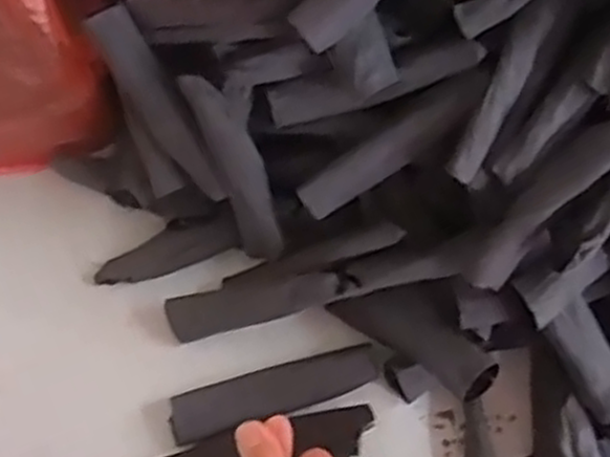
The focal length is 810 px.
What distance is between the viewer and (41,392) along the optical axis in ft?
2.014

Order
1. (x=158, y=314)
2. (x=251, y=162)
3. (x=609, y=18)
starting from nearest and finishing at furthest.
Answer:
(x=609, y=18)
(x=251, y=162)
(x=158, y=314)

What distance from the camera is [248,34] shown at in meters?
0.531

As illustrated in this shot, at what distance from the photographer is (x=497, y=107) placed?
1.627ft

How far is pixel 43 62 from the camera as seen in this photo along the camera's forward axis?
55.8 centimetres

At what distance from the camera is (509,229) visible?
507mm

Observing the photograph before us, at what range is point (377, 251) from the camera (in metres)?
0.574

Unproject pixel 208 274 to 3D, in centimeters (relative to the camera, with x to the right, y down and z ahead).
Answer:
(-7.4, 3.5, 62.7)

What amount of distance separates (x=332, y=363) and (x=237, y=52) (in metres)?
0.233

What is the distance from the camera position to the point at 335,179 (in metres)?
0.564

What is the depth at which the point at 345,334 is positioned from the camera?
1.975 feet

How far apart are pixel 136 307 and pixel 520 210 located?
299 millimetres

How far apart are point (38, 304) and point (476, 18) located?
39.0 cm

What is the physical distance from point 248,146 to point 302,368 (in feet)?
0.551

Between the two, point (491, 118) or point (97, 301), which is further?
point (97, 301)

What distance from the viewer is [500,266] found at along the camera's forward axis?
51.4 cm

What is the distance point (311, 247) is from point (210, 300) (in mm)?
86

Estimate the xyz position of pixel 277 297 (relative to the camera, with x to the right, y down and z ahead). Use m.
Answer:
(-0.020, 0.049, 0.588)

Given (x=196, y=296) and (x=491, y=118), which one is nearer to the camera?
(x=491, y=118)

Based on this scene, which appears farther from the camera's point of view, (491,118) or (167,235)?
(167,235)

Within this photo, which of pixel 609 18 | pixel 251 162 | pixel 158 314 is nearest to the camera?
pixel 609 18

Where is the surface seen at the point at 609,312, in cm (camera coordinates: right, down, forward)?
(23.4, 6.5, 62.3)

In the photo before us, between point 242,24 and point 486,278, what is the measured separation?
227 millimetres
